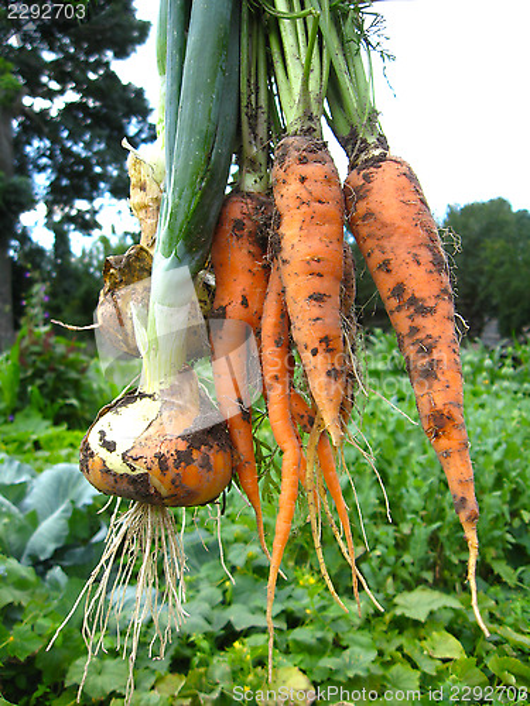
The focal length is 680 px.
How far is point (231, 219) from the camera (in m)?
0.316
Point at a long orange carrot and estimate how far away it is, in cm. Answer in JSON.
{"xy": [417, 314], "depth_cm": 31.6}
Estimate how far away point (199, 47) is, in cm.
29.1
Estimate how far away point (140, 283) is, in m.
0.328
